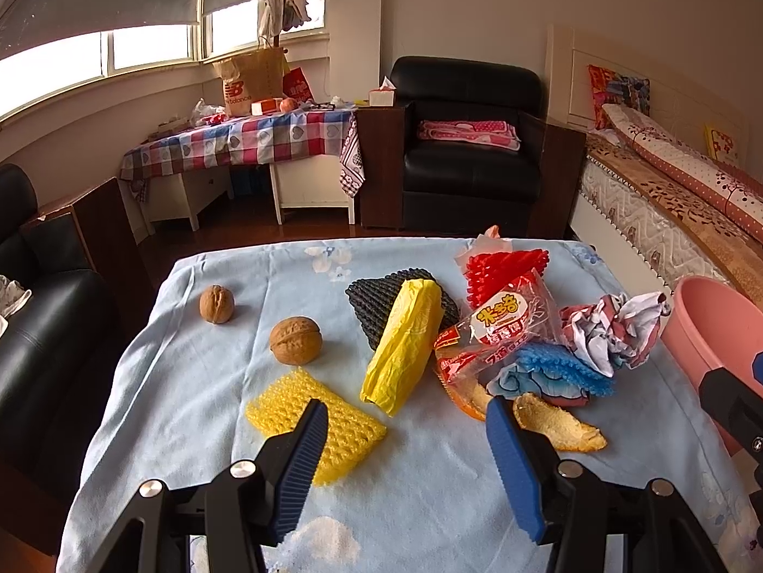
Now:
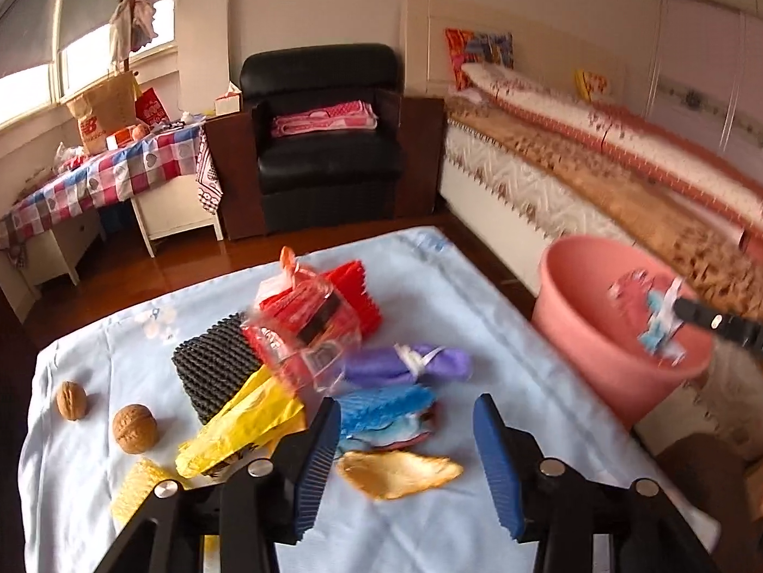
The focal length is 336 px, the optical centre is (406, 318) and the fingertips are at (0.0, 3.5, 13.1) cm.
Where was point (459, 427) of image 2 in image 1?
[608, 406]
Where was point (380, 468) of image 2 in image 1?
[541, 418]
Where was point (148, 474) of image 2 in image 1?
[303, 383]
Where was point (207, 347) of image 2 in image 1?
[388, 288]
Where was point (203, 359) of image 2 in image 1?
[383, 297]
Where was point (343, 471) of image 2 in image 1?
[516, 408]
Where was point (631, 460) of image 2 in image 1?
[728, 469]
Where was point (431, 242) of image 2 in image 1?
[586, 255]
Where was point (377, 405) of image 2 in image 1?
[553, 359]
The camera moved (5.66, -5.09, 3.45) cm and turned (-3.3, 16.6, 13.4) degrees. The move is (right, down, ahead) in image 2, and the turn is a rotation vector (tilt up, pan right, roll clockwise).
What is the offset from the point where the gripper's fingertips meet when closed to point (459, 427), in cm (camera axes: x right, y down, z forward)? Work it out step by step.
Match in image 1: (608, 406)
Lens distortion: large, but it has little effect on this depth
Without the rotation = (608, 406) rotated by (3.3, -16.6, -13.4) degrees = (502, 344)
Disparity in y = 344 - 427 = -83 px
Pixels from centre = 344 - 318 = 26 px
Depth = (focal length * move down - pixels from centre * move ahead) / disparity = (336 * (-5.09) - 26 * 3.45) / (-83) = (-1710.24 - 89.7) / (-83) = -1799.94 / (-83) = 21.7 cm
Right of the camera: about 3.6 cm
Down from the camera: about 7.4 cm
From the fingertips = (right, down, depth) - fingertips = (3.6, 7.4, 21.7) - (0.0, 3.5, 13.1) = (3.6, 3.9, 8.6) cm
Between the fingers? no
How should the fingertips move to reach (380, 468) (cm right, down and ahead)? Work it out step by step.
Match in image 1: (541, 418)
Lens distortion: large, but it has little effect on this depth
Without the rotation = (541, 418) rotated by (3.3, -16.6, -13.4) degrees = (452, 371)
Disparity in y = 371 - 468 = -97 px
Pixels from centre = 371 - 318 = 53 px
Depth = (focal length * move down - pixels from centre * move ahead) / disparity = (336 * (-5.09) - 53 * 3.45) / (-97) = (-1710.24 - 182.85) / (-97) = -1893.09 / (-97) = 19.5 cm
Right of the camera: about -1.6 cm
Down from the camera: about 9.4 cm
From the fingertips = (right, down, depth) - fingertips = (-1.6, 9.4, 19.5) - (0.0, 3.5, 13.1) = (-1.6, 5.9, 6.4) cm
Between the fingers? no
